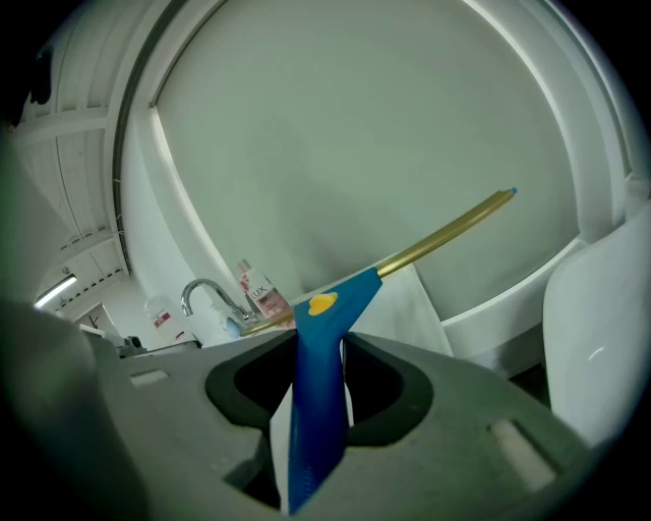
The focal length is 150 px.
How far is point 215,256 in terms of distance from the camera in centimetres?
70.9

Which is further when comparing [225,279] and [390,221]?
[225,279]

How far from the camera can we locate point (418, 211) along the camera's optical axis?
0.36 metres

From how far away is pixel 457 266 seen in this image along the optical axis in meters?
0.38

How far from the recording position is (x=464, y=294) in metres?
0.40

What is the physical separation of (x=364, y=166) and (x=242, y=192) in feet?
1.46

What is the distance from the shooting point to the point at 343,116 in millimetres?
318

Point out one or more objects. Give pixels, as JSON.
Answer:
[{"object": "blue handle", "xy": [316, 396]}, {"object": "blade", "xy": [437, 238]}]

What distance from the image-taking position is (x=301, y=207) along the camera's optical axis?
1.520 ft

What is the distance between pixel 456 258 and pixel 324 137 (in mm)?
508

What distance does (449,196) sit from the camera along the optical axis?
0.32 meters

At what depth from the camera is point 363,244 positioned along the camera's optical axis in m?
0.45

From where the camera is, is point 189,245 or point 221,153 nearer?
point 221,153

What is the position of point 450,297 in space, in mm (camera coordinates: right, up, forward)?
(415, -128, 419)

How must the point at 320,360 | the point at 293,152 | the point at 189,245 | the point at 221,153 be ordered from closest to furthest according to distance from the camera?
the point at 320,360, the point at 293,152, the point at 221,153, the point at 189,245

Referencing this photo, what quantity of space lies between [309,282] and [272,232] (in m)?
0.23

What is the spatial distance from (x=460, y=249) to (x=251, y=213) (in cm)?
70.5

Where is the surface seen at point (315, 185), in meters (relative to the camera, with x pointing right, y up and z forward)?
(-0.028, 0.215, 0.422)
